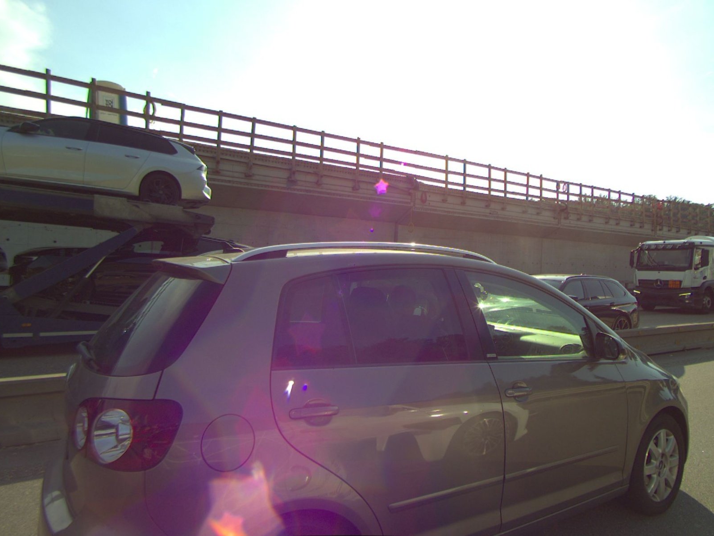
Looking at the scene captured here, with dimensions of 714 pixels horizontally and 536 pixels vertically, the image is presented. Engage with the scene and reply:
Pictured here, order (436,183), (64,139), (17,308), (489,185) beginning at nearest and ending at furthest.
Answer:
(17,308), (64,139), (436,183), (489,185)

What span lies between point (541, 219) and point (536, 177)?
2162 millimetres

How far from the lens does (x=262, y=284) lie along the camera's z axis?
5.62 feet

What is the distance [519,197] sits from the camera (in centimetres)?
2250

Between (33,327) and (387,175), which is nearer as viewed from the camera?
(33,327)

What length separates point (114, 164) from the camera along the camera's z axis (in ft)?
24.6

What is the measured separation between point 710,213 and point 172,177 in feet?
128

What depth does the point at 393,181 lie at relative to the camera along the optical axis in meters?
18.3

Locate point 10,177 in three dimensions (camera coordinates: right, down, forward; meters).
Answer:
(-5.51, -1.38, 6.90)

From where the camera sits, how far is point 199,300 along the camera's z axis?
156 cm

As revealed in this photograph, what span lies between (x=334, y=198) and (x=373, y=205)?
1904 mm

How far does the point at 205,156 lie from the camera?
27.9ft

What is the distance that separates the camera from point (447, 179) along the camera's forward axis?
65.1ft

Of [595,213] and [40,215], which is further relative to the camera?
[595,213]

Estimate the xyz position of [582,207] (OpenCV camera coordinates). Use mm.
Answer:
(12850, -3322, 25316)

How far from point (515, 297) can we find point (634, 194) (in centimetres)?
3090

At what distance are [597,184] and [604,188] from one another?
682mm

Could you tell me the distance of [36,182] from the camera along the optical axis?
7214 millimetres

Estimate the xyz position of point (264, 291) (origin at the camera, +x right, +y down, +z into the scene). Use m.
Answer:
(-0.35, 0.08, 1.66)

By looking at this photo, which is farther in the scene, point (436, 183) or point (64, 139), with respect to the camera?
point (436, 183)

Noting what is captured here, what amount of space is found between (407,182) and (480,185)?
4.27 meters

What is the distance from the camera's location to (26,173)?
689 cm

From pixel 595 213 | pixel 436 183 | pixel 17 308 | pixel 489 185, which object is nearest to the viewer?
pixel 17 308
